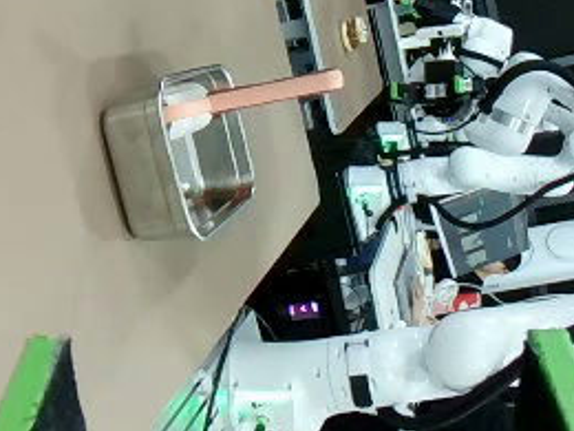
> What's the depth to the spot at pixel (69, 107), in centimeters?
54.1 cm.
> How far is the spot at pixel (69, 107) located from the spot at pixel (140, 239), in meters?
0.118 m.
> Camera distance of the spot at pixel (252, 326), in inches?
48.2 in.
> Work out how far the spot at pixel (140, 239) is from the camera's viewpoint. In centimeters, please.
60.1 cm.
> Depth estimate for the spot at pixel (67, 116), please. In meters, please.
0.540 m.
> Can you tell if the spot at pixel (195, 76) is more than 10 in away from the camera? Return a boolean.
True
